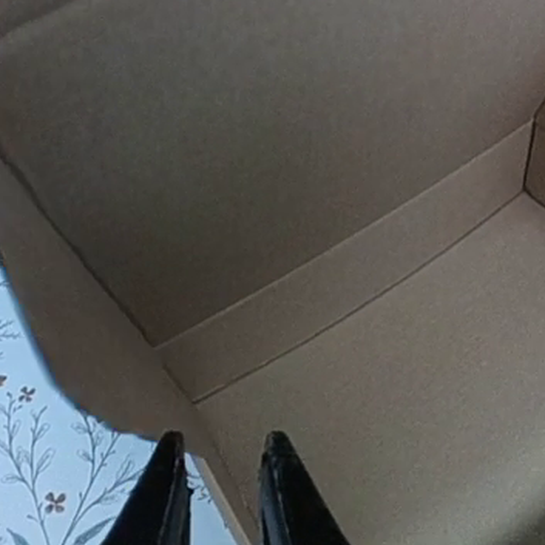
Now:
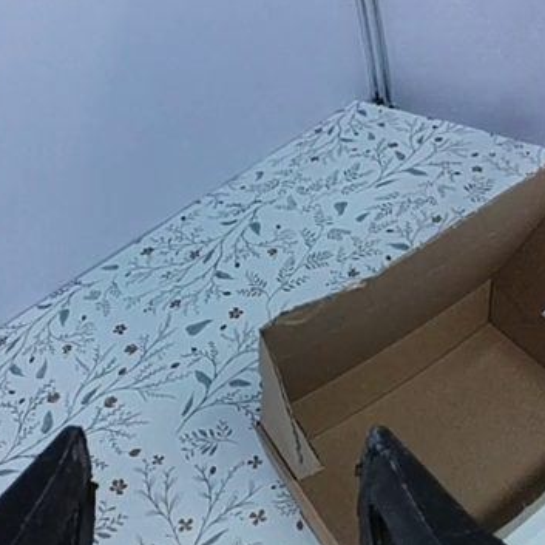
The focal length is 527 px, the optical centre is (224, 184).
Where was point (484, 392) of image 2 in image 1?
[530, 303]
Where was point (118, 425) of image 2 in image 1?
out of view
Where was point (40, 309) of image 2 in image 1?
out of view
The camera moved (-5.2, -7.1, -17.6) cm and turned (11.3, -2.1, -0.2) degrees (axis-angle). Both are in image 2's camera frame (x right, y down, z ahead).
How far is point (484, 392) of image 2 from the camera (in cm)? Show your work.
Match in image 1: (530, 303)
Lens distortion: too large to triangulate
Estimated depth ~ 41.1 cm
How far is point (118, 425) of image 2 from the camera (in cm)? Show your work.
Match in image 1: out of view, so can't triangulate
Estimated depth ~ 48.8 cm
